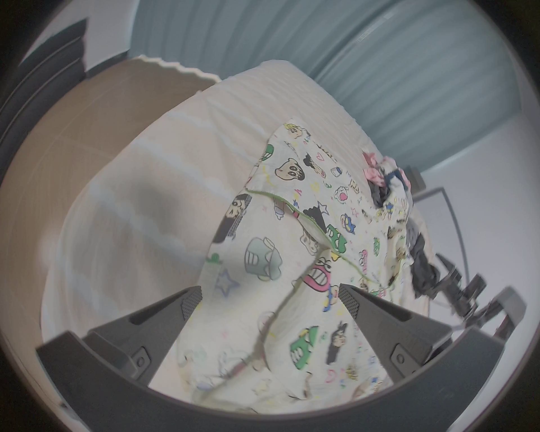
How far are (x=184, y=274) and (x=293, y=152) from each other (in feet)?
0.735

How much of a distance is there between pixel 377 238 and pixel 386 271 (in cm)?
9.4

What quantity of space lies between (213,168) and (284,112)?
0.854 feet

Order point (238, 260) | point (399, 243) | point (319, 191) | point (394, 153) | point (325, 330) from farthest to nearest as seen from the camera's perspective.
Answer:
point (394, 153)
point (399, 243)
point (319, 191)
point (325, 330)
point (238, 260)

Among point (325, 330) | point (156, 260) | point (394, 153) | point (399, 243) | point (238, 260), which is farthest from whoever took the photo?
point (394, 153)

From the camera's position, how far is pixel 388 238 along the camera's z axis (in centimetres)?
36.4

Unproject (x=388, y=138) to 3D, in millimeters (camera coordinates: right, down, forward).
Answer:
(1185, -761, 1084)

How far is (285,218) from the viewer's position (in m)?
0.188

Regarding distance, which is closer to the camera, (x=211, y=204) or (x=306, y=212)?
(x=211, y=204)

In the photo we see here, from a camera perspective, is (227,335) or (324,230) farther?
(324,230)

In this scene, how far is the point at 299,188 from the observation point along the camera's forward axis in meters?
0.186

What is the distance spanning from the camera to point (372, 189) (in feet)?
1.446

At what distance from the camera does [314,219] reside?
0.180m

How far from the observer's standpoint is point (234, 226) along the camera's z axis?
0.487 ft

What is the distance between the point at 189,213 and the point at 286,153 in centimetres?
16.7

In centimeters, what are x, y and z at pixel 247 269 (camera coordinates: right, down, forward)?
(-2.1, 5.3, 13.8)

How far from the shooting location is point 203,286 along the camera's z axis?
114mm

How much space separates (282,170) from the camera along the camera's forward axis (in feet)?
0.638

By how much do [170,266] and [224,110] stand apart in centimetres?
24.6

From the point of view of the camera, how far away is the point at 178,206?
0.127 metres

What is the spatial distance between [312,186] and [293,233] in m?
0.105

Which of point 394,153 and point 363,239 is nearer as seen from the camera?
point 363,239

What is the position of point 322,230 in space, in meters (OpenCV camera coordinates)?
(0.068, 0.019, 0.181)
